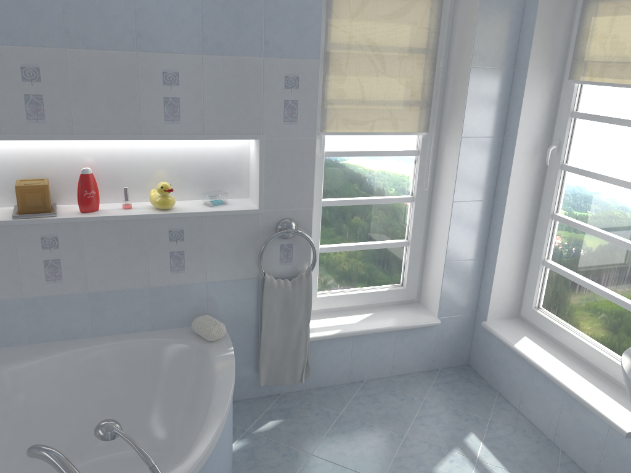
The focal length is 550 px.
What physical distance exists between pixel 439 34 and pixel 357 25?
0.44 m

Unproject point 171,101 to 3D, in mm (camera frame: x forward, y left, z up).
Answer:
(2222, 585, 550)

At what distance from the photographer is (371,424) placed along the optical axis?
2.65m

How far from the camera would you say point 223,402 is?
2029 mm

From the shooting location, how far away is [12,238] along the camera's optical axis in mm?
2193

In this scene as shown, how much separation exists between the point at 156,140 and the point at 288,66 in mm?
673

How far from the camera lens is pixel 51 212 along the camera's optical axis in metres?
2.23

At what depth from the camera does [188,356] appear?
7.97 ft

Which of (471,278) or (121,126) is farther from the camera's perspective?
(471,278)

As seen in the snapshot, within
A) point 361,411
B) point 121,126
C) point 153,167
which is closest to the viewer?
point 121,126

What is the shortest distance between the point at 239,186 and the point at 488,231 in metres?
1.36

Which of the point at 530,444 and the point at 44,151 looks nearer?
the point at 44,151

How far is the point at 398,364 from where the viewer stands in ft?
9.99

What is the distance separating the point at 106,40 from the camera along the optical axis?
6.82 ft

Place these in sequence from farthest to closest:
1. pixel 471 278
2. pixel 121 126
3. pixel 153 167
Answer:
pixel 471 278 > pixel 153 167 > pixel 121 126

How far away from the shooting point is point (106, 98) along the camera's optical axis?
2143 mm

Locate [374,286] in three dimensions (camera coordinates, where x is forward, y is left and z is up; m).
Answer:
(3.07, -0.33, -0.28)

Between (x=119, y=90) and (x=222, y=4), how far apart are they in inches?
20.9

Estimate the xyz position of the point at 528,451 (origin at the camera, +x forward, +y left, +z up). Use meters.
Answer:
(2.52, -0.98, -0.99)

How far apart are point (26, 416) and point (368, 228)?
1.79 meters

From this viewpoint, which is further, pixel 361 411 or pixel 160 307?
pixel 361 411

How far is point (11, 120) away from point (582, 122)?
2.46 m

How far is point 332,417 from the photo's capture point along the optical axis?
2.69m
